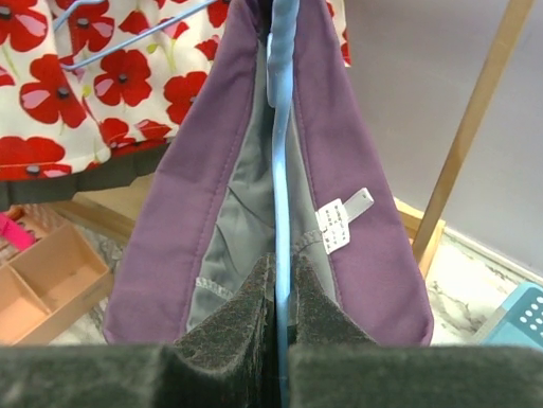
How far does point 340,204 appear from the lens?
0.221 meters

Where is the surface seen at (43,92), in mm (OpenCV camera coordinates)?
(-183, -90, 384)

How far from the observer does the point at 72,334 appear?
582 mm

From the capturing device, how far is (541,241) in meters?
0.634

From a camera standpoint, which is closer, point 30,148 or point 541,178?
point 30,148

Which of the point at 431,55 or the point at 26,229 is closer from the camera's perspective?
the point at 431,55

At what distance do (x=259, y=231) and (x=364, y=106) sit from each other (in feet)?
1.687

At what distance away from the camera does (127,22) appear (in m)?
0.431

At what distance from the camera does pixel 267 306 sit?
99 mm

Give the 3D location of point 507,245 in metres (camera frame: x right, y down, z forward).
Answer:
(0.363, 0.063, 0.678)

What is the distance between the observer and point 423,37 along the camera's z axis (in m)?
0.566

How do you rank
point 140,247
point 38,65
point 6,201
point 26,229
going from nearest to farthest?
point 140,247 < point 38,65 < point 6,201 < point 26,229

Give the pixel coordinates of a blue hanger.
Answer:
(282, 108)

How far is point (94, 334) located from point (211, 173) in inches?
17.17

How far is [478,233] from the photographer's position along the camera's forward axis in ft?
2.293

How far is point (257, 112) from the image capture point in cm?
23.8

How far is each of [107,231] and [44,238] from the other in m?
0.093

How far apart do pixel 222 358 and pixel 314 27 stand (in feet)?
0.656
